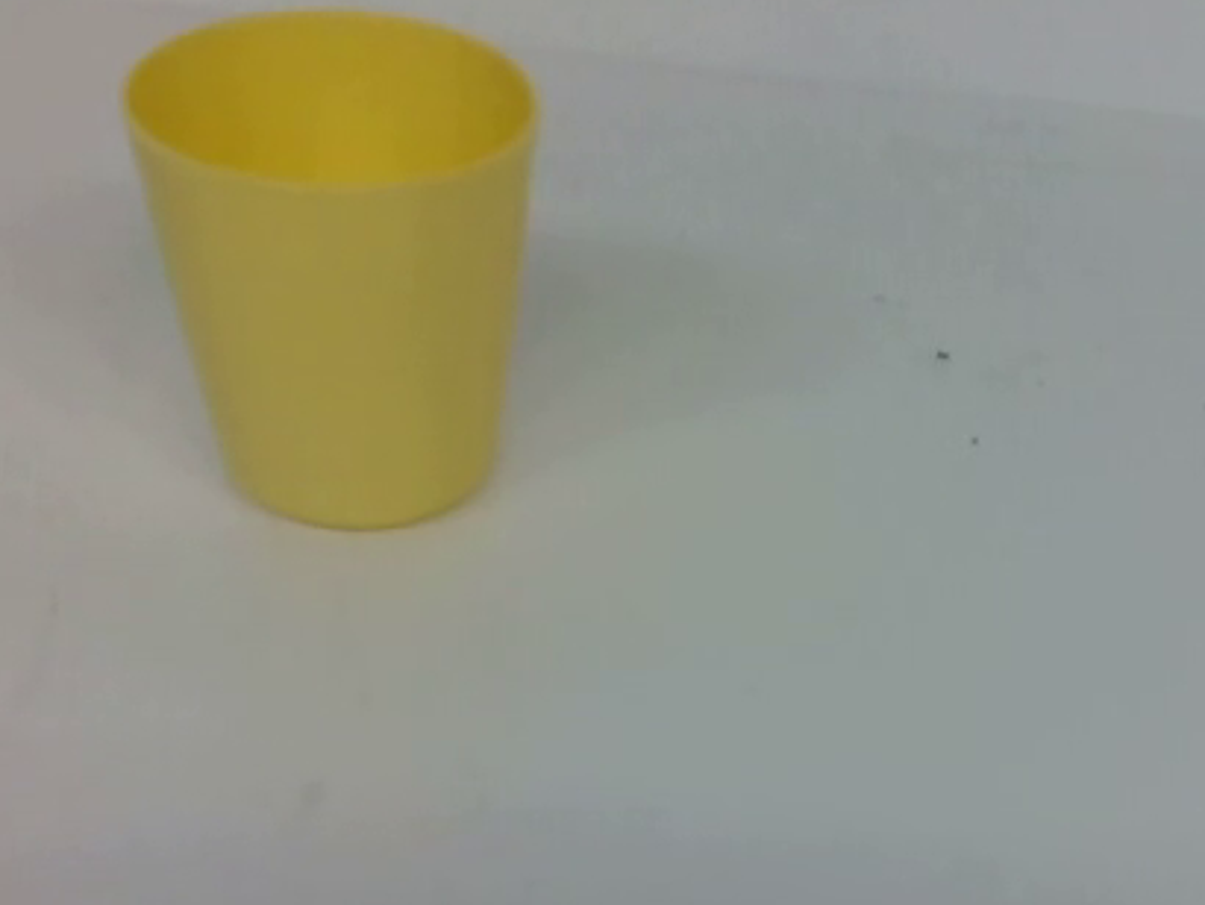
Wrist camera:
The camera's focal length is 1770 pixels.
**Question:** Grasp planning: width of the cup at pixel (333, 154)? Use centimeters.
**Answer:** Approximately 6.6 cm.

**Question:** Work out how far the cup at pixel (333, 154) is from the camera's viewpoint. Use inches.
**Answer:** It's 15.1 in away.

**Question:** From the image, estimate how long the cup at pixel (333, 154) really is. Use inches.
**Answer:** I'd guess 4.2 in.

